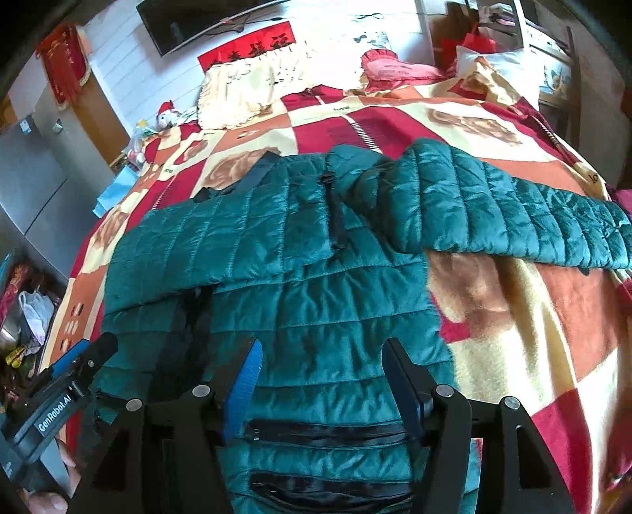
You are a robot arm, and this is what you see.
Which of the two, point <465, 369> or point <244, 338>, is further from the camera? Point <244, 338>.
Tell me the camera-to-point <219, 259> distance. 0.231 m.
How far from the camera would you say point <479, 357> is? 0.158 m.
